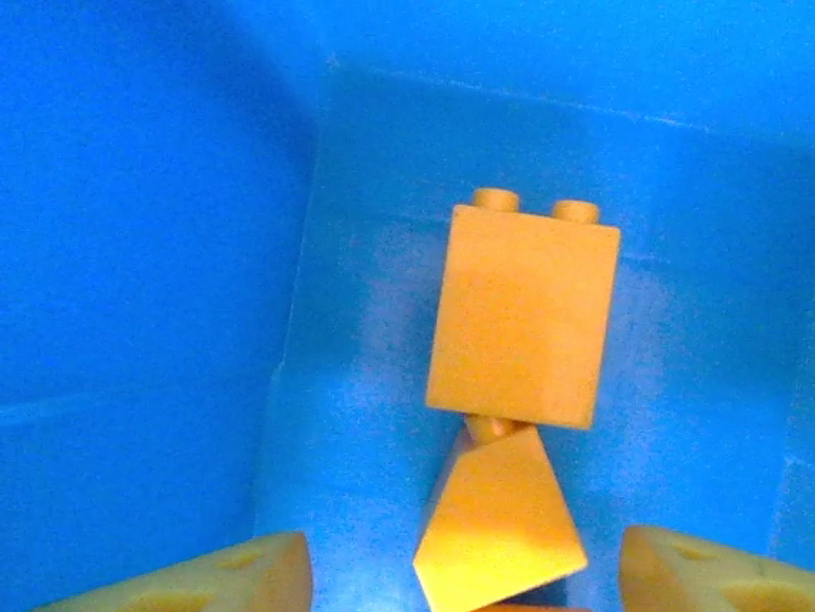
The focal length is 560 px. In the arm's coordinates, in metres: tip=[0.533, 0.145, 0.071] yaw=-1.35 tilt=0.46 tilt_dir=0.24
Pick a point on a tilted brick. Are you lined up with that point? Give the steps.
Tilted brick: at (499, 531)
Where the gripper would land: (466, 535)
Gap right in the picture: about 0.007 m
Gap up in the picture: about 0.002 m
Picture right, in the arm's axes = (cos(yaw), sin(yaw)) = (cos(-1.35), sin(-1.35)) = (0.219, -0.976)
Picture up, in the arm's axes = (-sin(yaw), cos(yaw)) = (0.976, 0.219)
Move = gap right * picture right + gap up * picture up = 0.007 * (0.219, -0.976) + 0.002 * (0.976, 0.219) = (0.003, -0.006) m
Target = tip + move = (0.533, 0.145) + (0.003, -0.006) = (0.536, 0.139) m
Distance to move = sqrt(0.003^2 + (-0.006)^2) = 0.007 m
Lined up (within 0.02 m)? 0.007 < 0.02, so yes
